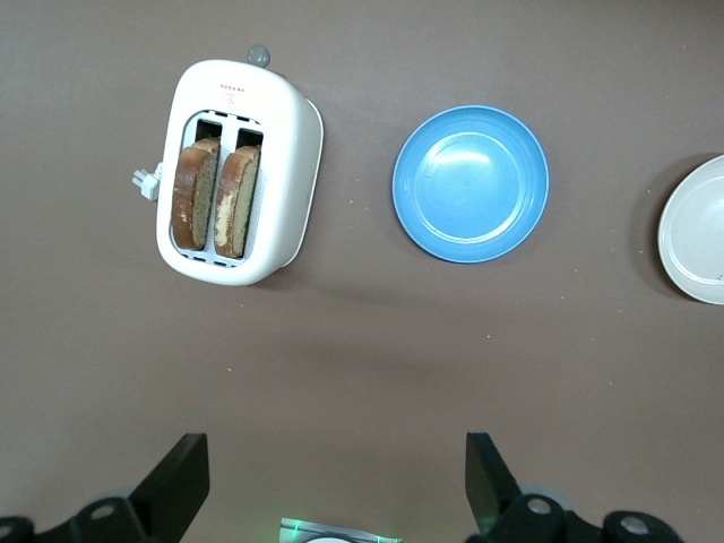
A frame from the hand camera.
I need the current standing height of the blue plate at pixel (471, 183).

20 mm

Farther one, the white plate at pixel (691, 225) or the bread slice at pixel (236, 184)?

the white plate

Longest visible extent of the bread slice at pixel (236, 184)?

105 mm

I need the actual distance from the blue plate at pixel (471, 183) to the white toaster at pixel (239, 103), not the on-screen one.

306 mm

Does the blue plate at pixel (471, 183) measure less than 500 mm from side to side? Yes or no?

yes

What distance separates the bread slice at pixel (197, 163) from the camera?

393 mm

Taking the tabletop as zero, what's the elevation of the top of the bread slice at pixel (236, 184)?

212 mm

